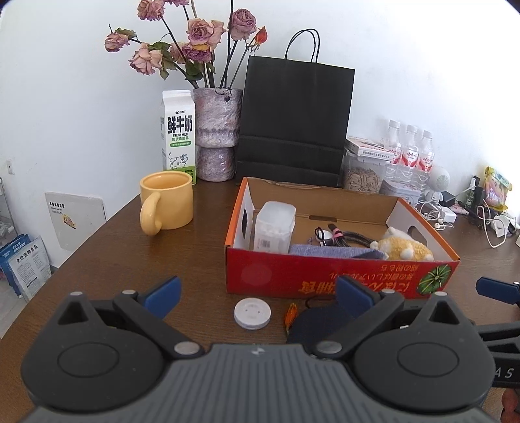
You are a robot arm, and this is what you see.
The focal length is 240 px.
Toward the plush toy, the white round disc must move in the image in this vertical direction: up.
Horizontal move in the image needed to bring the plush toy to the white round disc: left.
